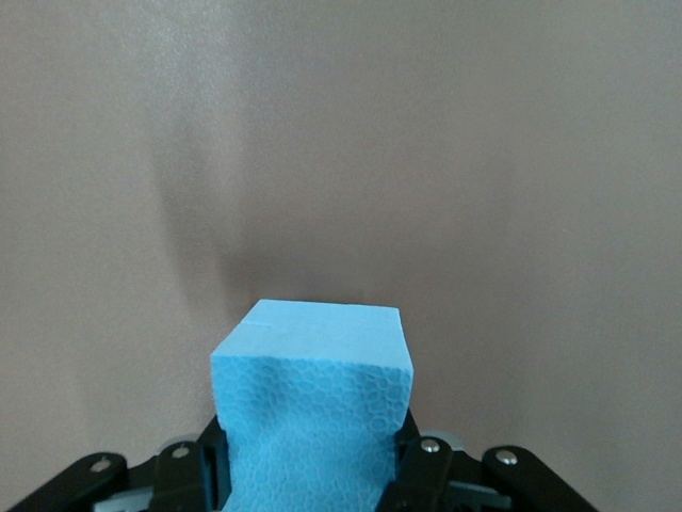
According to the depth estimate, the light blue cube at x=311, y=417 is 12.3 cm from the camera.
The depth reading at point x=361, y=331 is 14.5 cm.
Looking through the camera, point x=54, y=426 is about 17.9 cm away.
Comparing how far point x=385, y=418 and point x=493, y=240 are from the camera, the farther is point x=493, y=240.
